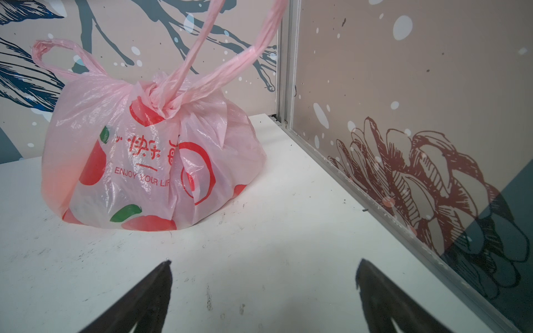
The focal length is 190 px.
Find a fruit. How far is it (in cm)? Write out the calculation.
Location: (143, 223)
Endpoints: (123, 223), (175, 223)
Span in pixels = 175 − 123 = 52 px
True span ≈ 5.1 cm
Depth = focal length × true span ÷ span in pixels = 190 × 5.1 ÷ 52 = 18.6 cm
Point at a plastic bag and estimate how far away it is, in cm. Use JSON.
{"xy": [154, 150], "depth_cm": 17.6}
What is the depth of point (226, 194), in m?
0.233
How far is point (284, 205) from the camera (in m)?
0.267
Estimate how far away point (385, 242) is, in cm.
22.3
